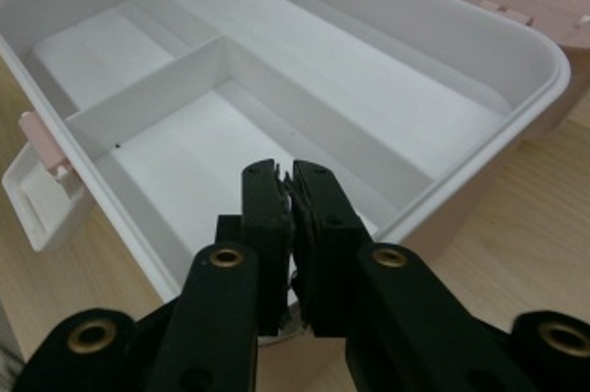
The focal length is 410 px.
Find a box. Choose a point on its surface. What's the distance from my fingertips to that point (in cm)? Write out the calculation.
Where the fingertips would meet: at (279, 198), depth ≈ 11.2 cm
Box: at (206, 58), depth ≈ 16.9 cm
Ahead = object depth − fingertip depth = 16.9 − 11.2 = 5.7 cm
Right of the fingertips ≈ -2.6 cm
Down from the fingertips ≈ -5.4 cm
Distance = √(ahead² + right² + down²) = √(5.7² + (-2.6)² + (-5.4)²) = 8.3 cm
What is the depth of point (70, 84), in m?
0.195
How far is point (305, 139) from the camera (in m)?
0.160
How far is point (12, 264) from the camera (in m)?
0.263
